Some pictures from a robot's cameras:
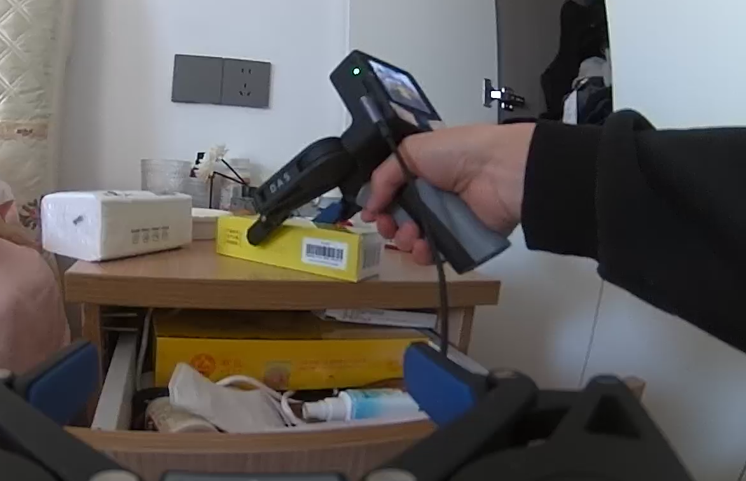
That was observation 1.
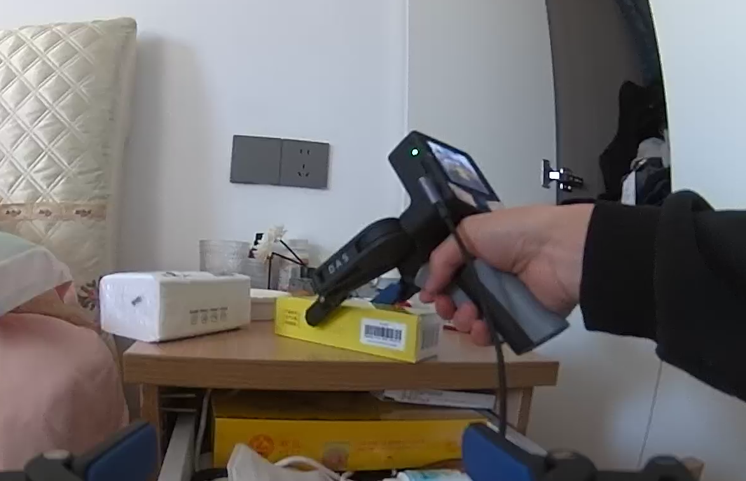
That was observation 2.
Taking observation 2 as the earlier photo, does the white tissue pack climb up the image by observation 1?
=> yes
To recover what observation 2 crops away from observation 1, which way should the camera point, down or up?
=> down
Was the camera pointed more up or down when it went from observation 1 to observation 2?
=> up
